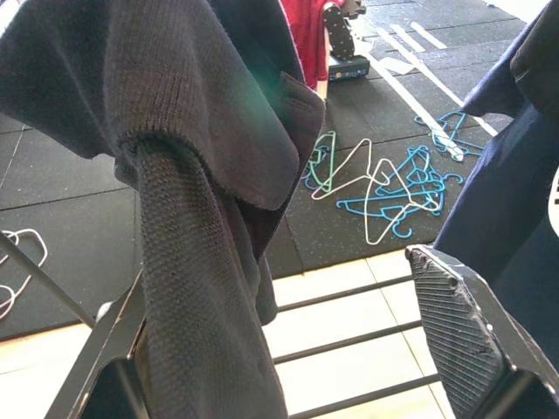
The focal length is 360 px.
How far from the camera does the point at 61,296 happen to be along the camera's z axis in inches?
27.02

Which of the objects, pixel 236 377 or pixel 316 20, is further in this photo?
pixel 316 20

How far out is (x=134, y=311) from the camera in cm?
7.1

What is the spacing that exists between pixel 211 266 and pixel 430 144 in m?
1.473

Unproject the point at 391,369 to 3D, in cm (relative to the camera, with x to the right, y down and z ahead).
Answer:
(25.3, 38.2, 82.8)

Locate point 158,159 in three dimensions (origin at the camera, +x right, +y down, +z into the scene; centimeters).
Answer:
(-2.4, -0.9, 6.7)

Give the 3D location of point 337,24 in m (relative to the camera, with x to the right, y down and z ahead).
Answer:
(0.160, -0.546, 1.052)

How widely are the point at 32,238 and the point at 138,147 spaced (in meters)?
1.290

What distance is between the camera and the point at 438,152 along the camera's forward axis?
1.362 m

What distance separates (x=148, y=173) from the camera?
2.62 inches

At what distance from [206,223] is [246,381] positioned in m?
0.039

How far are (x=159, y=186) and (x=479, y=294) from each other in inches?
2.91

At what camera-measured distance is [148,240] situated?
0.216ft

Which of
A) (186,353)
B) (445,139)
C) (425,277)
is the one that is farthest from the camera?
(445,139)

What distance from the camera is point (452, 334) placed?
84 millimetres

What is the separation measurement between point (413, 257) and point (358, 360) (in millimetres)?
818

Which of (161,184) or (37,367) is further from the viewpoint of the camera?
(37,367)

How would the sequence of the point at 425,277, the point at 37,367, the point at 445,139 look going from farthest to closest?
the point at 445,139
the point at 37,367
the point at 425,277

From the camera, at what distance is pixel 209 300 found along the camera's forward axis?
0.070m

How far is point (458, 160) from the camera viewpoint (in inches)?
52.28

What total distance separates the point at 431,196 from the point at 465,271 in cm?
120.1

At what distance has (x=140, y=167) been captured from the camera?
68 millimetres

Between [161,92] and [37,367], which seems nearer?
[161,92]
